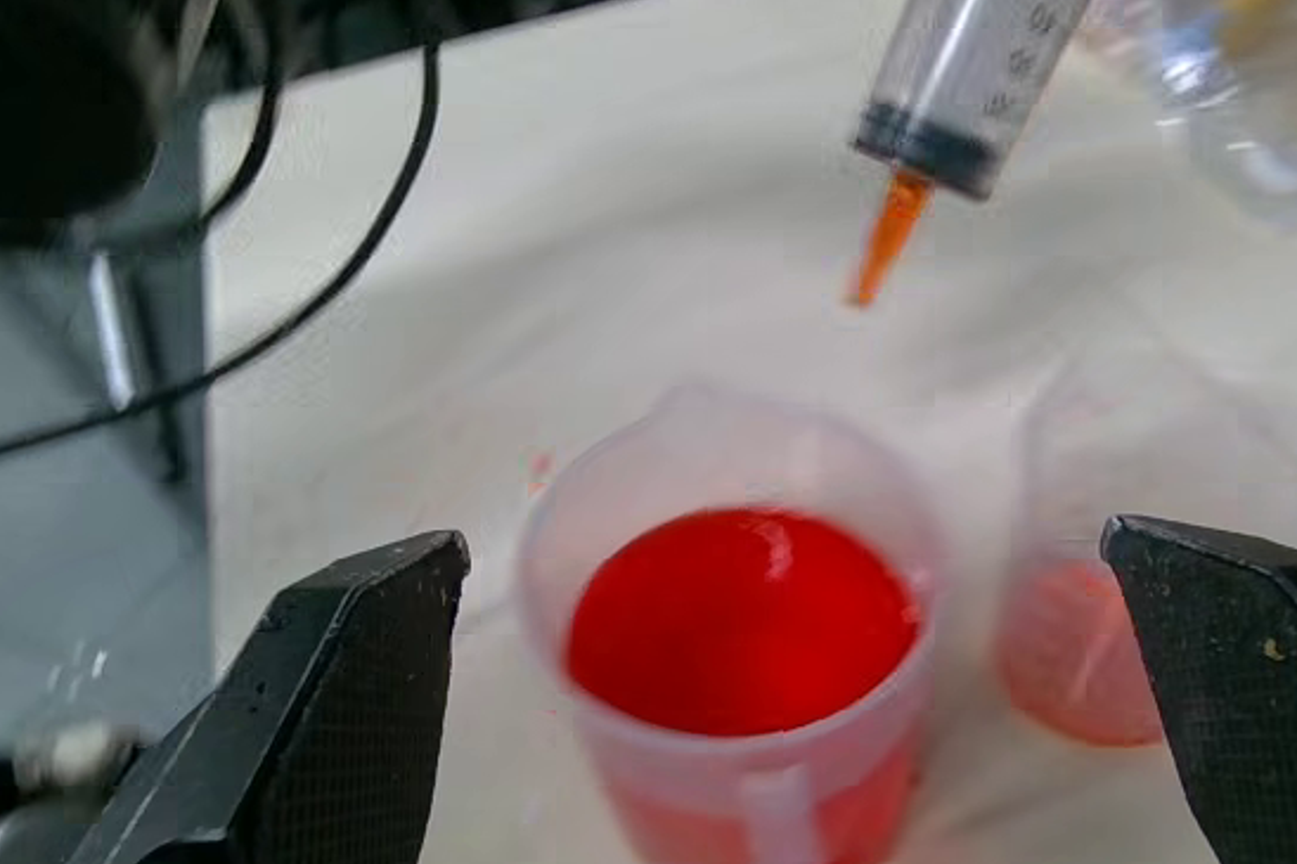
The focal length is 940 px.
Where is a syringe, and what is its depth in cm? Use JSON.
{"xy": [988, 17], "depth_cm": 20.9}
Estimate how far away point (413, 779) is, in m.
0.081
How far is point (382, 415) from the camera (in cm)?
39.3
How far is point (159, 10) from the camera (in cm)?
18.0
